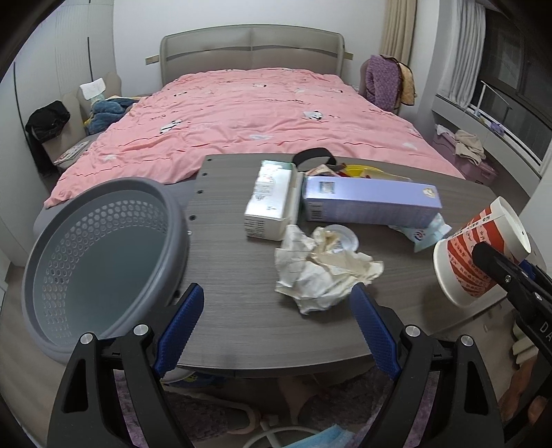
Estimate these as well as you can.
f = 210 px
Input: The long lilac box located at column 369, row 203 is the target. Which way does the white carton located at column 267, row 203 have to move in the image to reach it, right or left?
Output: right
Input: In this photo, with respect to the grey perforated basket located at column 100, row 255, does the white carton located at column 267, row 203 appear left or right?
Output: right
Input: Do you think the white carton located at column 267, row 203 is narrow enough for the gripper fingers if they open to 60 mm? Reply YES or NO.
Output: YES
